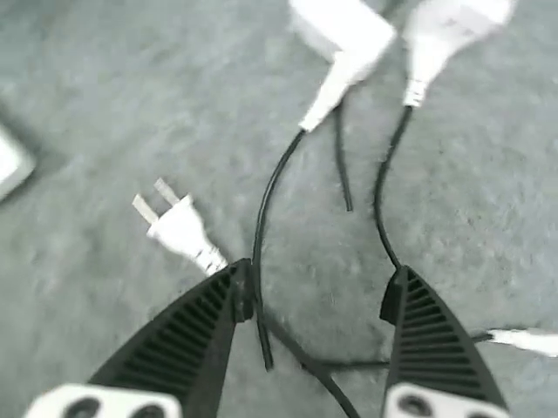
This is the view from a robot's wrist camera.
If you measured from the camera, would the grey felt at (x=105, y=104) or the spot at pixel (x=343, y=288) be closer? the grey felt at (x=105, y=104)
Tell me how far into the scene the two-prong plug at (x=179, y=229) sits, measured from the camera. around 0.190 metres
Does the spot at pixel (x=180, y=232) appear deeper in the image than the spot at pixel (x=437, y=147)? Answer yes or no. no
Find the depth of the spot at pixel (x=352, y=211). around 0.222 metres
